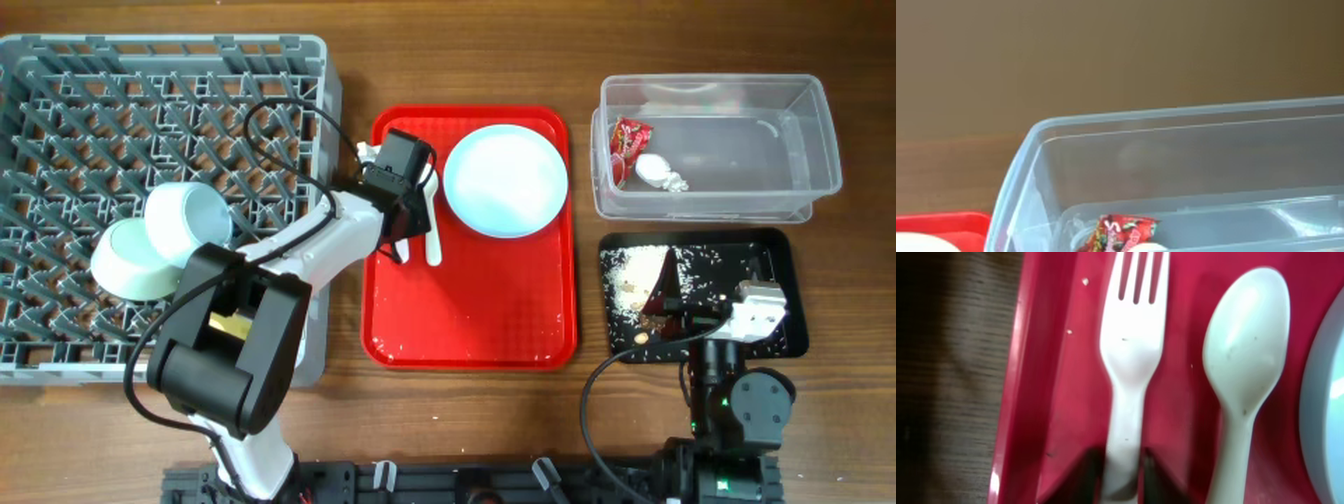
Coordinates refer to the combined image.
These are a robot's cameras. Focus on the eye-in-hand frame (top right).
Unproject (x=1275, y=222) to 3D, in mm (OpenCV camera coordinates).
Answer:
(136, 84, 393)

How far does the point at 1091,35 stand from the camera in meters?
0.58

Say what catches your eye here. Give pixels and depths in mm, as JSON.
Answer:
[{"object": "red wrapper", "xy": [1104, 237], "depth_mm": 388}]

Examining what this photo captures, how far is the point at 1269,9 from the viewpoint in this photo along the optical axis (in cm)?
56.8

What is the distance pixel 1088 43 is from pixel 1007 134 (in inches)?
6.31

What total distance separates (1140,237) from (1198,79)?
284mm

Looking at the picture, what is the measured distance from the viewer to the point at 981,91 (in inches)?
24.00

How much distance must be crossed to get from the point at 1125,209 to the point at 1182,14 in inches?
10.59

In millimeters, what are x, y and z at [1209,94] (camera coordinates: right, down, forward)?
(120, -42, 614)

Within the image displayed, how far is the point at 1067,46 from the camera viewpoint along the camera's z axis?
587 millimetres

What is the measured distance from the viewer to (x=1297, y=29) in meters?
0.58

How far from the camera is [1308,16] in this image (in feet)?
1.88

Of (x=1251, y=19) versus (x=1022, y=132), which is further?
(x=1022, y=132)

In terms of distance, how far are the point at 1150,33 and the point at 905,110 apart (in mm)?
323

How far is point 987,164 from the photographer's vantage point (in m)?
0.56

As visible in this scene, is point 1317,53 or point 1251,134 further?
point 1317,53

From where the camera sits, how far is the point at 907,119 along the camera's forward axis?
62.6cm
